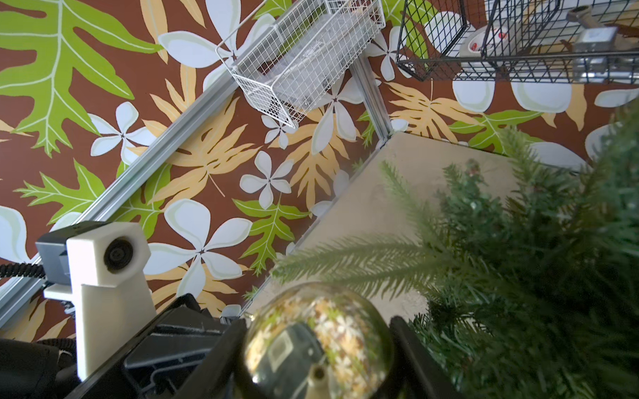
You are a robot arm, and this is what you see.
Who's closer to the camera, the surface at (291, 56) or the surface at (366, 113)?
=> The closer one is the surface at (291, 56).
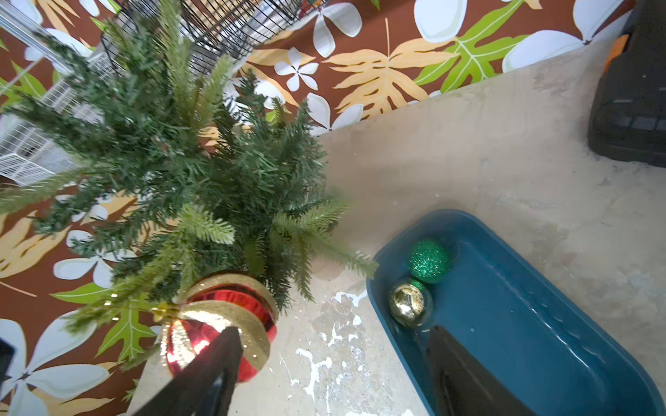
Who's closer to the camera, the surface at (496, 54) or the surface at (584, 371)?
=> The closer one is the surface at (584, 371).
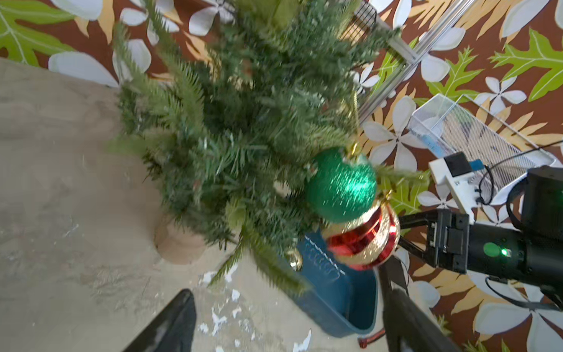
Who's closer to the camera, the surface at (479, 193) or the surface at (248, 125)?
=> The closer one is the surface at (248, 125).
